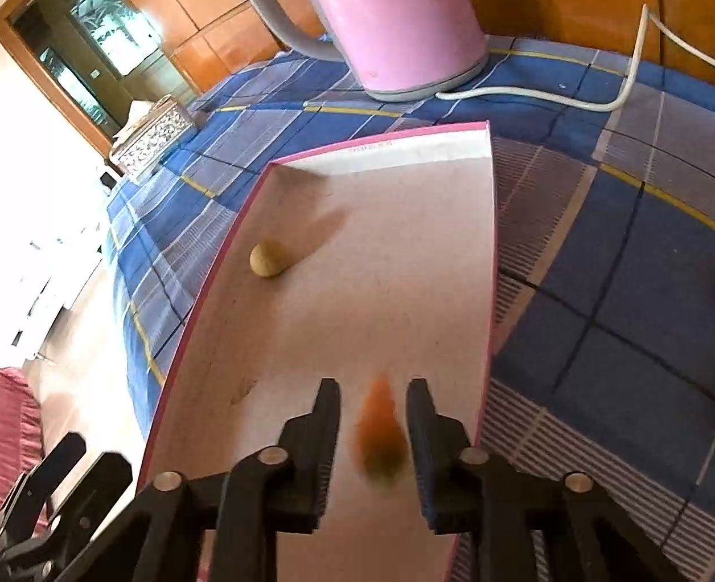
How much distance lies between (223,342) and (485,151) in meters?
0.220

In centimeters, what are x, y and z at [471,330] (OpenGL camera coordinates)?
(5.5, -1.9, -16.2)

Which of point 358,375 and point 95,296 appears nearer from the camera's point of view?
point 358,375

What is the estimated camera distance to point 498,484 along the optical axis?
64 mm

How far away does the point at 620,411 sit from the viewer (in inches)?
4.58

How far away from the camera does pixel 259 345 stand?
21.4cm

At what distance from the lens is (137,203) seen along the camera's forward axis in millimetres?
515

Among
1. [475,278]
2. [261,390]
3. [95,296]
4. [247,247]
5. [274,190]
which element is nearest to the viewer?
[475,278]

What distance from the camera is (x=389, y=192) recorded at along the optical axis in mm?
236

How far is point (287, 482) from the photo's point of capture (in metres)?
0.072

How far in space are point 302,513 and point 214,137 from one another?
571 millimetres

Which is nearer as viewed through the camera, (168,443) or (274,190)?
(168,443)

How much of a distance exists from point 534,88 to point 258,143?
1.030 ft

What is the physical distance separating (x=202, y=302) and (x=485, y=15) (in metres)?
0.454

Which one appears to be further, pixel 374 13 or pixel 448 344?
pixel 374 13

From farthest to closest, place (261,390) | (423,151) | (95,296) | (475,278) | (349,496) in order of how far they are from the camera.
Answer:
(95,296)
(423,151)
(261,390)
(475,278)
(349,496)

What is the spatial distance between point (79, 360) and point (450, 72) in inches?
91.81

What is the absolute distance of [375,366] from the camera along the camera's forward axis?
174 mm

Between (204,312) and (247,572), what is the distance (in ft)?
0.665

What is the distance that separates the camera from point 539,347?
0.146 metres

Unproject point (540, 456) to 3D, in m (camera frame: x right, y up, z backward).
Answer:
(0.077, -0.071, -0.123)

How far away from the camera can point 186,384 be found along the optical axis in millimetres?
207

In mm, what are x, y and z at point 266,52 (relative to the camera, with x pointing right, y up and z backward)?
(-230, 587, -698)
